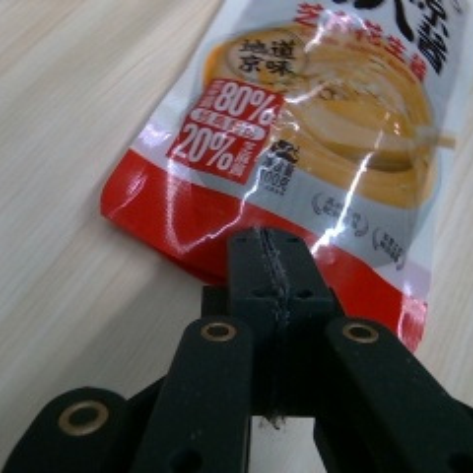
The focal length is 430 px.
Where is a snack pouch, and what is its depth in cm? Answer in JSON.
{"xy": [296, 140], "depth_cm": 12.3}
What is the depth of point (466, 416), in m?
0.052
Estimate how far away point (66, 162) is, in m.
0.117
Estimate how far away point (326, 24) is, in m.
0.138
